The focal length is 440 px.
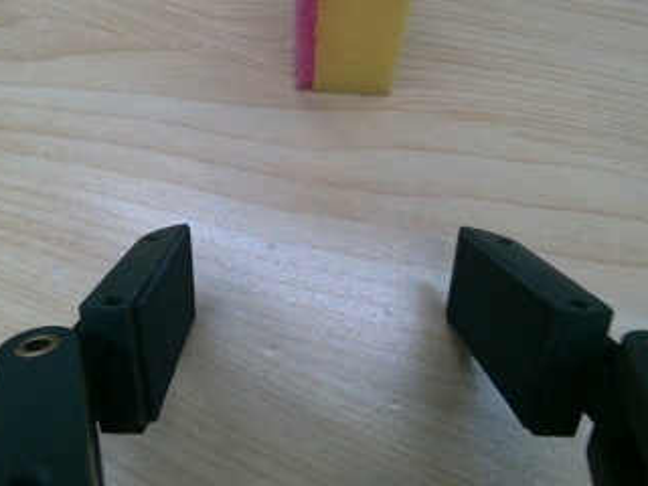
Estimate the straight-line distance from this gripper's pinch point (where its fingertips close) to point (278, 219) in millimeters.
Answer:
19

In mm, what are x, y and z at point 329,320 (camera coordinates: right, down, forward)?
(1, 19, 108)

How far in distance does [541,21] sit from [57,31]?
0.583 feet

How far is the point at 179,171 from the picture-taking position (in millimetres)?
125

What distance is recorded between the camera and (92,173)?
123mm

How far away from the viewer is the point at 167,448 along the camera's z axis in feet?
0.298

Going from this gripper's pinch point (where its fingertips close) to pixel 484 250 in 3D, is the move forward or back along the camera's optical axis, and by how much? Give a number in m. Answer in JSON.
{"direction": "back", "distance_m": 0.029}

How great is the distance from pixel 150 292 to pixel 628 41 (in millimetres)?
187

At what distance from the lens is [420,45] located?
159 millimetres

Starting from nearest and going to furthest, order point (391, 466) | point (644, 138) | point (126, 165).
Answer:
point (391, 466)
point (126, 165)
point (644, 138)

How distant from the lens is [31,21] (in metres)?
0.152

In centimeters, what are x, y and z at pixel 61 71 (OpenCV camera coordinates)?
(-8.8, -5.8, 14.1)

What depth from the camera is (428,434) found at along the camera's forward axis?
0.097 metres

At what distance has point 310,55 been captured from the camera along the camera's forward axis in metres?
0.131

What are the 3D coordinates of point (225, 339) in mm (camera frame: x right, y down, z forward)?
(-23, 23, 103)

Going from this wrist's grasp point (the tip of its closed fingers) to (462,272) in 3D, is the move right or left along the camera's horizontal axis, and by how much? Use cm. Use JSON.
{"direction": "right", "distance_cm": 2.8}

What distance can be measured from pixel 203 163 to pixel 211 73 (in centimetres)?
3.8

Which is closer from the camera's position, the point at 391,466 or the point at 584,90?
the point at 391,466

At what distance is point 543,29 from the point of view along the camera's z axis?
0.550 feet

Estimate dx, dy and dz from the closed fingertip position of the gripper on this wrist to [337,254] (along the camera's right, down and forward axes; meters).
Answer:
(0.004, -0.004, 0.004)

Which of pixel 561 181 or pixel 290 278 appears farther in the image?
pixel 561 181

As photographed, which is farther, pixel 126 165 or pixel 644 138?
pixel 644 138

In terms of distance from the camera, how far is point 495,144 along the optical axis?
0.139 meters

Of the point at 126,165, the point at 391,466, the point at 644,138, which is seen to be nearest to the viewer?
the point at 391,466

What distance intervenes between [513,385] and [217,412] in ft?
0.196

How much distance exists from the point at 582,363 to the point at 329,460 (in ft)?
0.172

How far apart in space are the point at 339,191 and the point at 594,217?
0.234ft
